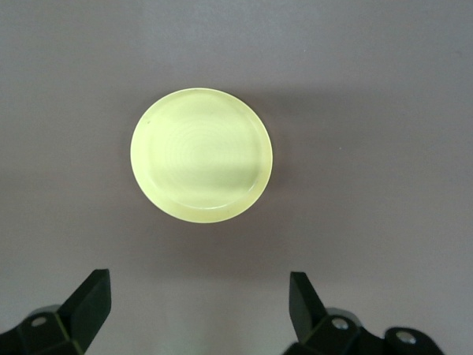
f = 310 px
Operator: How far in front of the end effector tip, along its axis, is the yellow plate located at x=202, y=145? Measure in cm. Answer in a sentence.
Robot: Counting only the direction the gripper points, the yellow plate located at x=202, y=145 is ahead of the jaw tips by 24.8 cm.
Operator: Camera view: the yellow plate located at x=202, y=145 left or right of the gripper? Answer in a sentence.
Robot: To reach the yellow plate located at x=202, y=145, the hand has to go left.
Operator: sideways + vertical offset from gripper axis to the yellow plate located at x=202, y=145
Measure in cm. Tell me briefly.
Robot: Move the gripper 1.4 cm left and 6.0 cm up.
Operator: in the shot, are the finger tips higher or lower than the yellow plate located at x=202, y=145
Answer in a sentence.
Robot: The finger tips are lower in the shot.
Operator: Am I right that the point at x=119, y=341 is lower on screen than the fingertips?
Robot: Yes.
